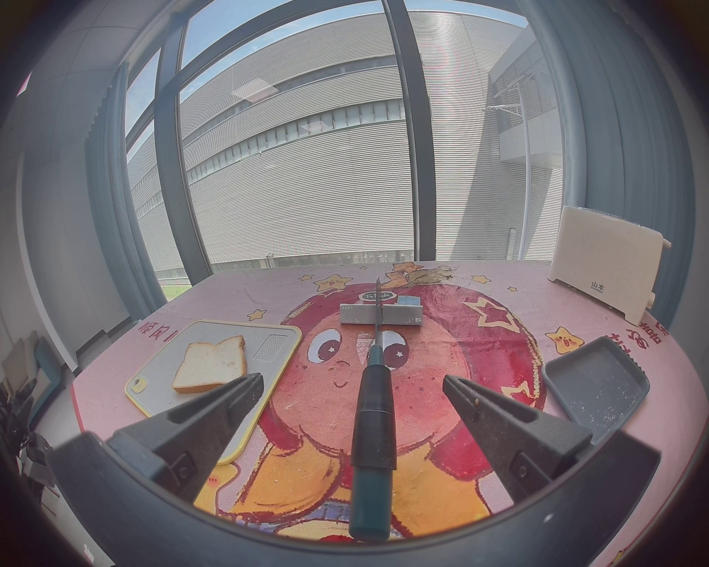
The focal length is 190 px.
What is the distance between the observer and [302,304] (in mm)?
345

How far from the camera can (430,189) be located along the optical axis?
0.602 m

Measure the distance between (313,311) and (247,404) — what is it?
0.801 feet

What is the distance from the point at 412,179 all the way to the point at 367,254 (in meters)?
0.404

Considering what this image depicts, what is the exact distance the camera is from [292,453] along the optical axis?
0.122m

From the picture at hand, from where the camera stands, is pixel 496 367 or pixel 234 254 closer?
pixel 496 367

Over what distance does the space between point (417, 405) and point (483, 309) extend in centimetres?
19.3

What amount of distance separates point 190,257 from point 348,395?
57.73 inches

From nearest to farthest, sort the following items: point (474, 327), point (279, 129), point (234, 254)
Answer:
1. point (474, 327)
2. point (279, 129)
3. point (234, 254)

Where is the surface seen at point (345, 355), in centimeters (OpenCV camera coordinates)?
(-1.1, 8.5, 22.3)

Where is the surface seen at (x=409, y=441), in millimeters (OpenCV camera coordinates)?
(45, 126, 125)

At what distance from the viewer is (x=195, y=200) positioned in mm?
1017

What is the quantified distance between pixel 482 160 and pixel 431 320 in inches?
28.94

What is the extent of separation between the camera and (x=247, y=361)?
8.59 inches

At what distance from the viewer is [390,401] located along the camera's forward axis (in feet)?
0.350

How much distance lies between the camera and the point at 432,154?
544 millimetres

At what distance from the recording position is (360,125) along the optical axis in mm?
674

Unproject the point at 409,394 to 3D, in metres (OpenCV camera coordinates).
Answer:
(0.053, 0.106, 0.165)

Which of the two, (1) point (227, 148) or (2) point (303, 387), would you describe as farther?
(1) point (227, 148)

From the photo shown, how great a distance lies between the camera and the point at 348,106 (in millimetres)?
641

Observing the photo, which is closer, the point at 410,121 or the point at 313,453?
the point at 313,453

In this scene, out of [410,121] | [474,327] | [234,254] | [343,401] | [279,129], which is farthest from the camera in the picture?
[234,254]

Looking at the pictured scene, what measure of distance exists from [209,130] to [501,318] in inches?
60.21
